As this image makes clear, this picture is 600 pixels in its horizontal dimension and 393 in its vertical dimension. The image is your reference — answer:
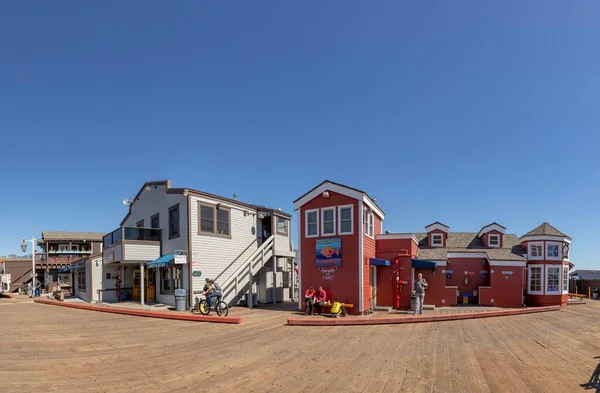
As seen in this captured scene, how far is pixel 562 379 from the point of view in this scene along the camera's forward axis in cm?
691

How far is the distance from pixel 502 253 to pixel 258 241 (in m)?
16.9

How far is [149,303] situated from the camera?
20344mm

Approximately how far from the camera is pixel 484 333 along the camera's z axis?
459 inches

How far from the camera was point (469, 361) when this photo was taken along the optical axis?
26.6 feet

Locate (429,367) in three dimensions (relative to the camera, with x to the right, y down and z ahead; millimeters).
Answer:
(2744, 3624, 7582)

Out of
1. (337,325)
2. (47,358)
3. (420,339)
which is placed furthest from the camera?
(337,325)

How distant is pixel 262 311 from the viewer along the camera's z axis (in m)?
17.7

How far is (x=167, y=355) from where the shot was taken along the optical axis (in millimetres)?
8578

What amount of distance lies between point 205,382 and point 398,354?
4.69m

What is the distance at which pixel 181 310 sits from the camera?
17.5m

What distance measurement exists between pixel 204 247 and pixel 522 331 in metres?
14.7

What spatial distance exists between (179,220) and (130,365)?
12.0 m

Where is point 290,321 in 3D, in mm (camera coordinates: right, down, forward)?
(-363, 4774, 13664)

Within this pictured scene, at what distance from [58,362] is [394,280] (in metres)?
15.3

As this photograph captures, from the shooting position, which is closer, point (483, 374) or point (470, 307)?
point (483, 374)

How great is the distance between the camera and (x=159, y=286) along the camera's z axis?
2069 cm

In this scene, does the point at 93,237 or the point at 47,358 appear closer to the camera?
the point at 47,358

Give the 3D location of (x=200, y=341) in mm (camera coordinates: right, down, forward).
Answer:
(-2855, 4160, 10266)

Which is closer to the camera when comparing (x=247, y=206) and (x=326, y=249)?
(x=326, y=249)

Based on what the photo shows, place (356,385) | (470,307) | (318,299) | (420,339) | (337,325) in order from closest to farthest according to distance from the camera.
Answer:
(356,385)
(420,339)
(337,325)
(318,299)
(470,307)

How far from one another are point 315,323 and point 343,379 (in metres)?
6.73

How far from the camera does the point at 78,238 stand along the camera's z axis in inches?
1759
